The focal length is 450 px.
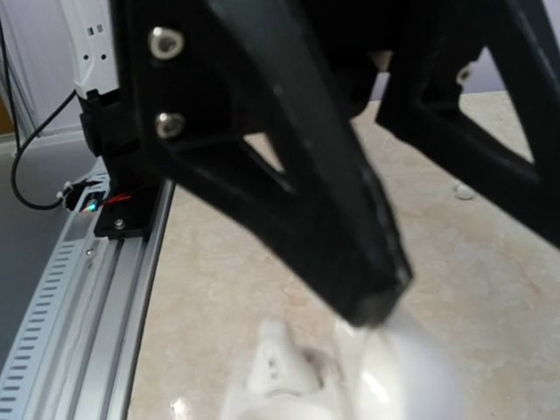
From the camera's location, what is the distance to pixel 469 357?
329 mm

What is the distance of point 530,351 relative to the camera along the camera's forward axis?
0.323 metres

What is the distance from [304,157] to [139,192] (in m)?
0.510

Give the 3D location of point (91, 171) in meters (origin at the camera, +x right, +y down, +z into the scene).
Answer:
(-0.268, -0.057, 0.621)

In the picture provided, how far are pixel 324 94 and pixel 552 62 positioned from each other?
53 millimetres

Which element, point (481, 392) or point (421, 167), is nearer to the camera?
point (481, 392)

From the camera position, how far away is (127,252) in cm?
47.2

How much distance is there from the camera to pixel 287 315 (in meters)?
0.385

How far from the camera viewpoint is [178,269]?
0.445 m

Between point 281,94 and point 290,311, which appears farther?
point 290,311

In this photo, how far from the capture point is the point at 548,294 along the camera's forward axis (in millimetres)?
363

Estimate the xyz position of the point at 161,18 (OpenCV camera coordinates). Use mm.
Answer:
(-21, -36, 78)

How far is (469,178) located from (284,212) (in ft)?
0.188

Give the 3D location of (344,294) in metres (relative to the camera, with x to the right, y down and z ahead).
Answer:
(0.010, 0.012, 0.065)

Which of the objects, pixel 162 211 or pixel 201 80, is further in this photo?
pixel 162 211

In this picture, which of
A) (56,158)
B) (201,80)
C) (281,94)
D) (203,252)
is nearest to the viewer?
(281,94)

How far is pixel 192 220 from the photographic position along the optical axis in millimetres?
504

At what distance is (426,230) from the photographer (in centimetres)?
44.8

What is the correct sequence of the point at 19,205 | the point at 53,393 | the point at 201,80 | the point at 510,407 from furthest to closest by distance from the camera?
the point at 19,205 → the point at 53,393 → the point at 510,407 → the point at 201,80

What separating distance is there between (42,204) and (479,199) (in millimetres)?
556

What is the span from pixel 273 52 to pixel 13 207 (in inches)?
24.65

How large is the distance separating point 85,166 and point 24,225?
0.452 ft

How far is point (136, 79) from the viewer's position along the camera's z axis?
0.293 feet
